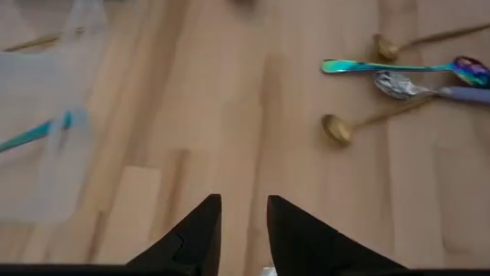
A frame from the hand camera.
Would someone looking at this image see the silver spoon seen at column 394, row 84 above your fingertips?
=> Yes.
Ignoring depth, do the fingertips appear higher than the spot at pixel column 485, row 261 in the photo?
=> Yes.
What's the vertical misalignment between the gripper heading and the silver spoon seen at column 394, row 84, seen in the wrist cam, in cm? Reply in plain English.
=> The up/down offset of the silver spoon seen at column 394, row 84 from the tool axis, in the gripper's frame, is 2.3 cm up.
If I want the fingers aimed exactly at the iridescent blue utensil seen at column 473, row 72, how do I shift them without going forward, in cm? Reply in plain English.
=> The end effector points straight at the iridescent blue utensil seen at column 473, row 72 after shifting 27.2 cm right and 3.6 cm up.
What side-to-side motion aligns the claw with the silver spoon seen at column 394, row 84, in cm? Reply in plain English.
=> In the left-right direction, the silver spoon seen at column 394, row 84 is displaced from the claw by 18.5 cm right.
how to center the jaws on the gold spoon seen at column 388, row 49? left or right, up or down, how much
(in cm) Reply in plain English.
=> Along its own axes, the gripper should go toward the gold spoon seen at column 388, row 49 by 18.9 cm right and 6.1 cm up.
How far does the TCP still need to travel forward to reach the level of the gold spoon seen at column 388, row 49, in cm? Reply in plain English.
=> Counting only the direction the gripper points, the gold spoon seen at column 388, row 49 is ahead of the jaw tips by 27.9 cm.
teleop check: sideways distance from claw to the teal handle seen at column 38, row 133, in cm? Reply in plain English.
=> The lateral move that lines the hand up with the teal handle seen at column 38, row 133 is 19.7 cm left.
